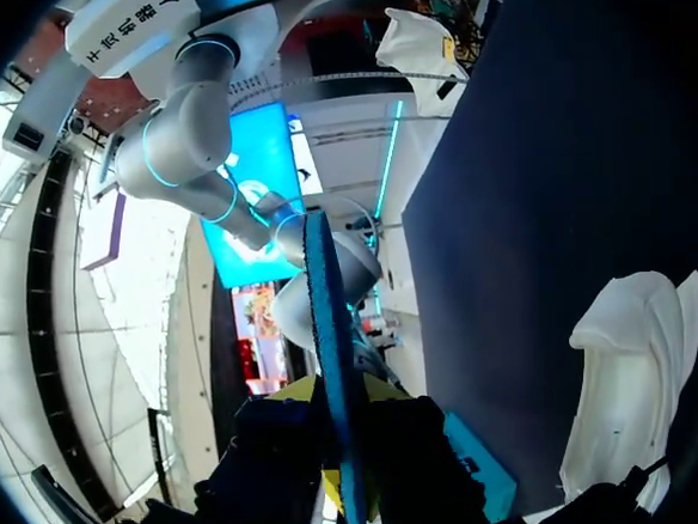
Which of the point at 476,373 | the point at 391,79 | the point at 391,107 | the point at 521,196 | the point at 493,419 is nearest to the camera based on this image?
the point at 521,196

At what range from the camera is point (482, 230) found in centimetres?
38.0

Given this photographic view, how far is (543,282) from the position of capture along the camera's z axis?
0.778 feet

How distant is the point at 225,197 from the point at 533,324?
564 millimetres

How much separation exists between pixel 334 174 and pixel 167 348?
5.060 m

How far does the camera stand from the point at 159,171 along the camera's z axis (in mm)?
255

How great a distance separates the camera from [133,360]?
3.474m

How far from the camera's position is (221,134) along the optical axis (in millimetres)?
288

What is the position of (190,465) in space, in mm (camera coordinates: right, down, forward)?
(-3332, 4236, 3198)

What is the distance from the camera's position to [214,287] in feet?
17.908

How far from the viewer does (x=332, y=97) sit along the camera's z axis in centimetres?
149.5

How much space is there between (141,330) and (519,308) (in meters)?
5.930

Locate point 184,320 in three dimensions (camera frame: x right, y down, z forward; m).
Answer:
(-3.743, 1.271, 4.781)

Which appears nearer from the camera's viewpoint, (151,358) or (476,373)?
(476,373)

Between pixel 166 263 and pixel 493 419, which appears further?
pixel 166 263

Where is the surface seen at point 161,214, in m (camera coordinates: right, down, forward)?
(-4.254, -1.158, 4.572)

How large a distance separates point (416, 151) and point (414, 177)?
1.294 ft

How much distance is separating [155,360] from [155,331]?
2.133ft

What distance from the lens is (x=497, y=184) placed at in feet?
1.004

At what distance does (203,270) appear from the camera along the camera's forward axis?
5334mm

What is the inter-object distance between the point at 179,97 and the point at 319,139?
3595mm

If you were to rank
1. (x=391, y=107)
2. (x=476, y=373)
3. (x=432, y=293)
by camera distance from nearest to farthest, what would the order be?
1. (x=476, y=373)
2. (x=432, y=293)
3. (x=391, y=107)
